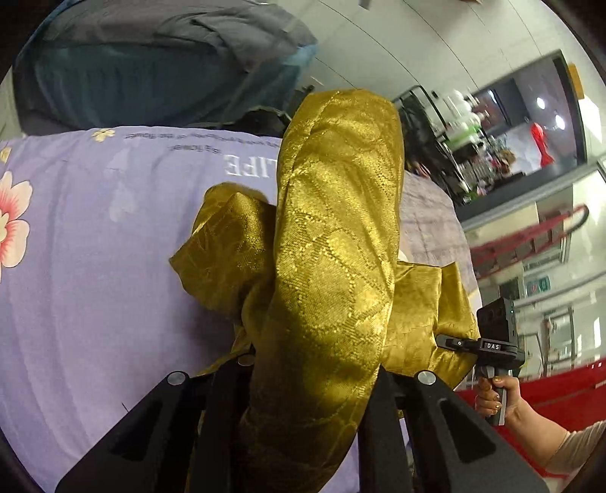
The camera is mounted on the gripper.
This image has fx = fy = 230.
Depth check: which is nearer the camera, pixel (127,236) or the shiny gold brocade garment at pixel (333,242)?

shiny gold brocade garment at pixel (333,242)

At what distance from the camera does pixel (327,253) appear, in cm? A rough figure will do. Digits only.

7

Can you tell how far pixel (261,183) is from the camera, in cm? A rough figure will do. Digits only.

31

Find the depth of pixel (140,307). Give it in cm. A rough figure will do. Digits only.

18

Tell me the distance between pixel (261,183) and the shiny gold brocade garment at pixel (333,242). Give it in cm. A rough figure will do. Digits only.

26

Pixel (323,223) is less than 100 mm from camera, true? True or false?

True

